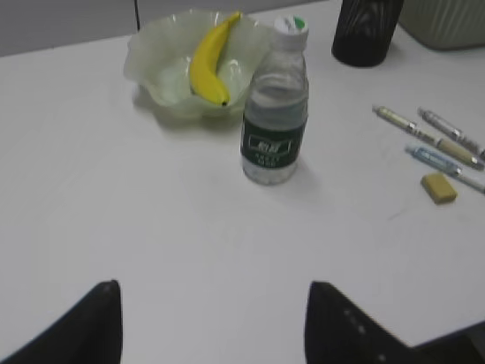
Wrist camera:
Compare the yellow eraser and the bottle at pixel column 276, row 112: which one is closer to the gripper's fingertips?

the bottle

where is the banana at pixel column 207, row 84 relative to the yellow eraser at pixel column 441, row 190 in camera left/right, up/down, forward/back terms? Give it in cm.

24.4 cm to the left, 12.9 cm up, 6.9 cm forward

